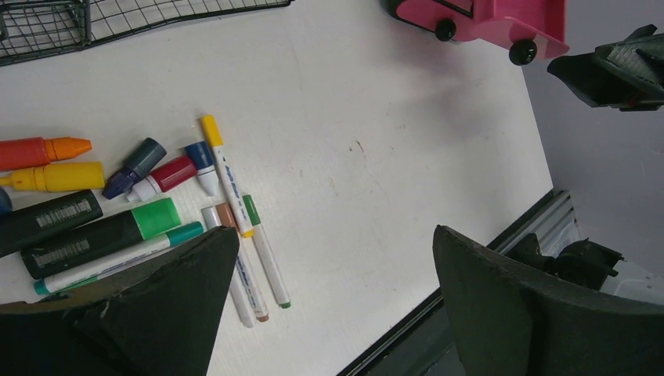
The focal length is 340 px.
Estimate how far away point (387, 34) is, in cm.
48.3
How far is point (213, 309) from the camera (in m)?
0.122
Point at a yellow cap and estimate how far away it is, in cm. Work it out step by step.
Location: (211, 129)
Edge pixels: (205, 115), (217, 146)
Size in pixels = √((217 − 205)² + (146 − 115)²) = 33 px
Real size ≈ 3.0 cm
Distance from the camera = focal length × real size ÷ size in pixels = 340 × 3.0 ÷ 33 = 30.9 cm
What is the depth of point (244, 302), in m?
0.329
